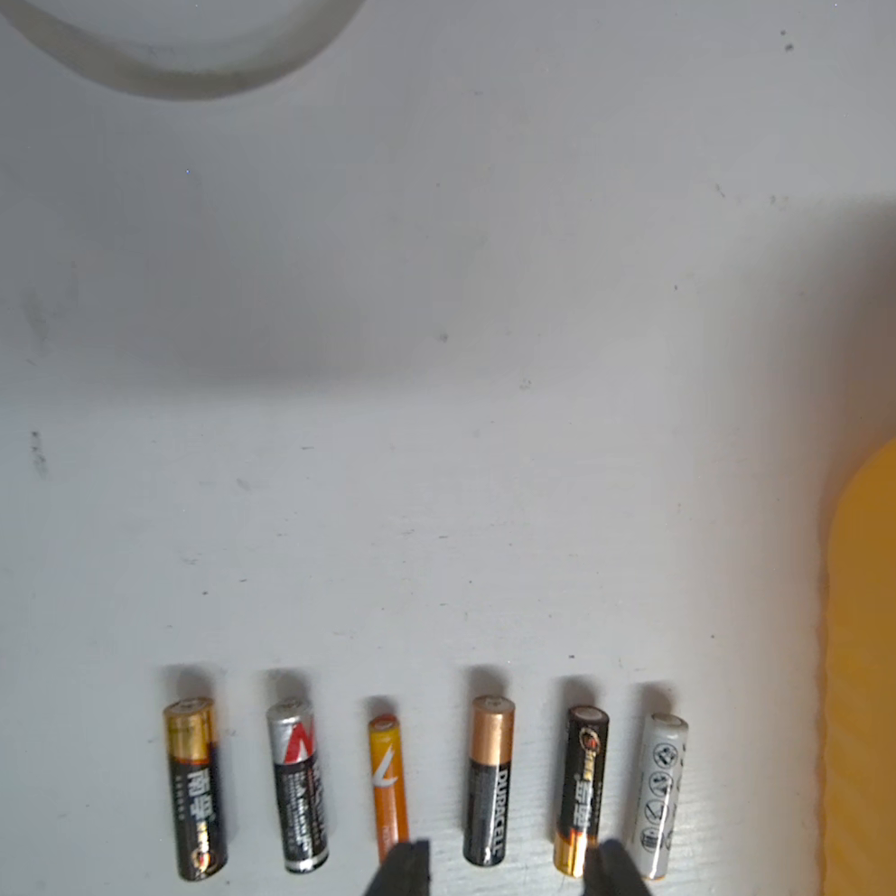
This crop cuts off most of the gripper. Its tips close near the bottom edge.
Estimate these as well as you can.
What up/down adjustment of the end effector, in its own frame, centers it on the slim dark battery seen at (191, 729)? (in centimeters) 4.5 centimeters down.
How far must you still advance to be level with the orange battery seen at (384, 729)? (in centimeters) ~8.2 centimeters.
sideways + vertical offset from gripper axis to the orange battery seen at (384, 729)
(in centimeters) 4.0 centimeters to the left; 5.3 centimeters down.
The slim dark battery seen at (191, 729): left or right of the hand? Left.
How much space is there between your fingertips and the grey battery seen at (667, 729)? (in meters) ~0.115 meters.
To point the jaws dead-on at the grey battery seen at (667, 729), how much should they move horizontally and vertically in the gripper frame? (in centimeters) 5.0 centimeters to the right; 5.8 centimeters down.
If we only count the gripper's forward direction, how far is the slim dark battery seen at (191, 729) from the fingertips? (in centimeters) ~7.3 centimeters.
